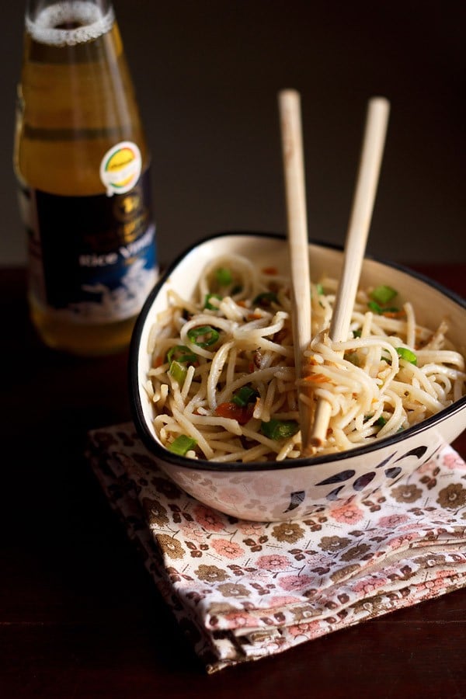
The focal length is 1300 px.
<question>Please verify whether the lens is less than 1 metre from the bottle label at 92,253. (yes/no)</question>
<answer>Yes.</answer>
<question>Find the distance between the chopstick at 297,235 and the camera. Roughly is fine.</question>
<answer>Maybe 0.54 metres.</answer>
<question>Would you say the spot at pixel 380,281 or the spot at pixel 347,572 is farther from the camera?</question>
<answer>My answer is the spot at pixel 380,281.</answer>
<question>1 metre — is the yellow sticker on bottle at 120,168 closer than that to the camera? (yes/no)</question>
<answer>Yes.</answer>
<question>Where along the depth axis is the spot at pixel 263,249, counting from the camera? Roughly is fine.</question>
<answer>It's 0.62 metres away.</answer>
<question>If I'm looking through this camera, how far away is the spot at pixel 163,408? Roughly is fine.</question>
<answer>0.55 metres.</answer>
